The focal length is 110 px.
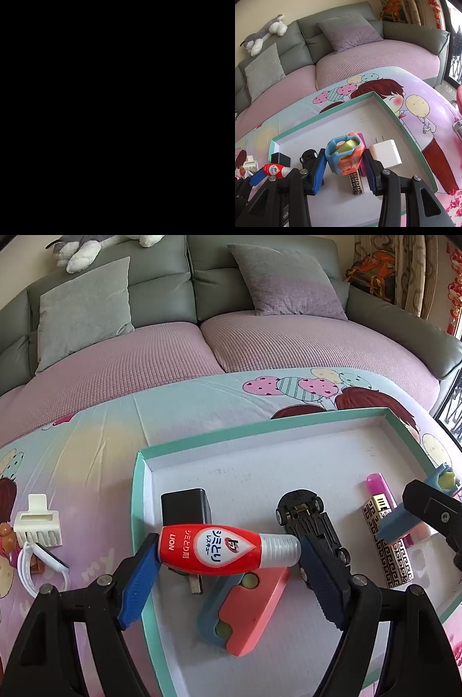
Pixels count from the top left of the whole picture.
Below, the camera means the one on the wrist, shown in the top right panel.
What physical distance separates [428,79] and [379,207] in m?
0.706

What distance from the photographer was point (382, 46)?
55.8 centimetres

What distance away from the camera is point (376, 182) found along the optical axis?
0.208 ft

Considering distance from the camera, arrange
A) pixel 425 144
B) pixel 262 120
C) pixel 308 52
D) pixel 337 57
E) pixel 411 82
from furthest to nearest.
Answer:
pixel 308 52, pixel 337 57, pixel 262 120, pixel 411 82, pixel 425 144

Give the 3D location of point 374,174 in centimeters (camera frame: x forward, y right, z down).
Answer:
(6.9, 2.0, 4.5)

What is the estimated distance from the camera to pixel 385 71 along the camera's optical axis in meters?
0.338

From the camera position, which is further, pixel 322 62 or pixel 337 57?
pixel 322 62

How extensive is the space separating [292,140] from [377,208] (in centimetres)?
24.2

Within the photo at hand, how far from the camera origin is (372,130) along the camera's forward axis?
0.203m

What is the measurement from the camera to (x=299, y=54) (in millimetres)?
752

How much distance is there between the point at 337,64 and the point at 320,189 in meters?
0.506

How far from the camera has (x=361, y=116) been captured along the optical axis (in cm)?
23.3

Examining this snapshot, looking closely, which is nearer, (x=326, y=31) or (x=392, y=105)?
(x=392, y=105)

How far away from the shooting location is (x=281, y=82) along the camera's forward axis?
0.637 m

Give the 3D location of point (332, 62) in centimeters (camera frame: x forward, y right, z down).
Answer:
(55.1, -8.8, -28.7)

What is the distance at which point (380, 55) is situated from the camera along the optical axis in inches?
18.24

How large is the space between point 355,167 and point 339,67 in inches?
18.05
